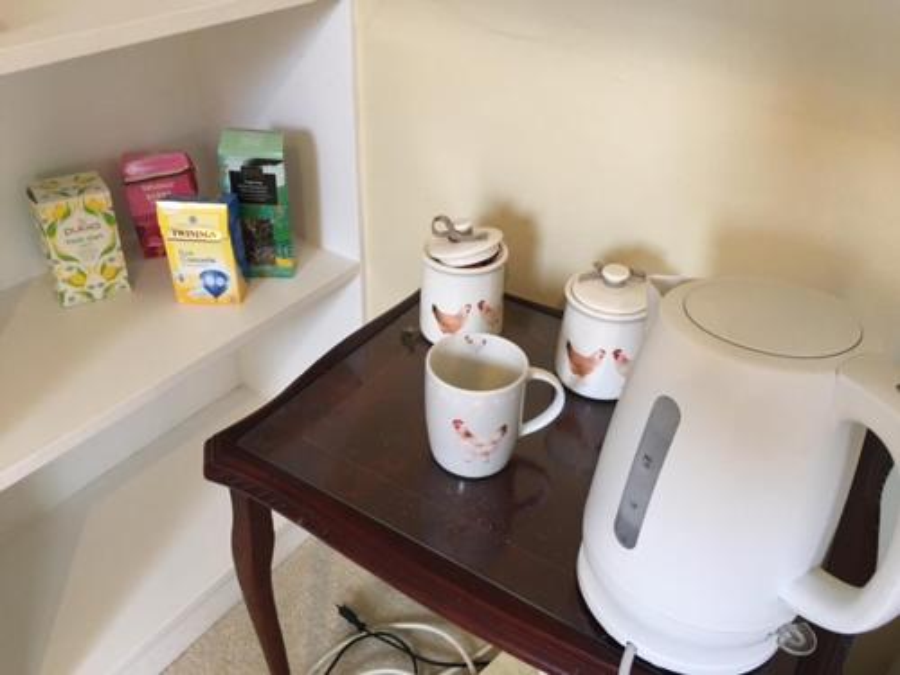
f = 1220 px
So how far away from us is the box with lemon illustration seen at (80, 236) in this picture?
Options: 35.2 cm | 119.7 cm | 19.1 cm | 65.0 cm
119.7 cm
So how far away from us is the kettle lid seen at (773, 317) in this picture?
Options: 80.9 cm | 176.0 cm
80.9 cm
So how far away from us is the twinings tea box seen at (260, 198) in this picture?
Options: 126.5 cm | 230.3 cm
126.5 cm
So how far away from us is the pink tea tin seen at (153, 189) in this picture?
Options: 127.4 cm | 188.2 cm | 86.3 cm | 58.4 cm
127.4 cm
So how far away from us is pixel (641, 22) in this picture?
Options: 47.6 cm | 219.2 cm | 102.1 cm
102.1 cm
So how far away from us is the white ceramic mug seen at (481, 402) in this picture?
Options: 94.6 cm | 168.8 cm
94.6 cm
